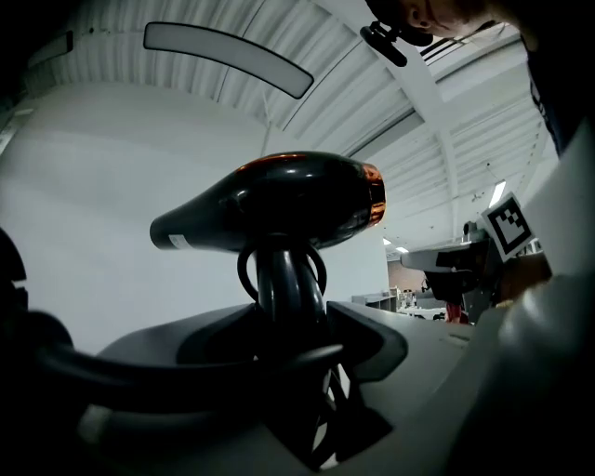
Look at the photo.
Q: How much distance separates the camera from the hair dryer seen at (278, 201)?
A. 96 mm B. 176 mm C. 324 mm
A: A. 96 mm
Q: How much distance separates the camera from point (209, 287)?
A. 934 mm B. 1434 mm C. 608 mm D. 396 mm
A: C. 608 mm
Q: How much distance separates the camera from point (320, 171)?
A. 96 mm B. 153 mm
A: A. 96 mm
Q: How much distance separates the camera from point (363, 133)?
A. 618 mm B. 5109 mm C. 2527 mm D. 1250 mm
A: D. 1250 mm
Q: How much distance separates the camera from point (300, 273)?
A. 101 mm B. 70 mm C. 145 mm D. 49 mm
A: A. 101 mm
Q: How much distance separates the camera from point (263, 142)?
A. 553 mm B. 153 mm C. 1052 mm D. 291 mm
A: C. 1052 mm
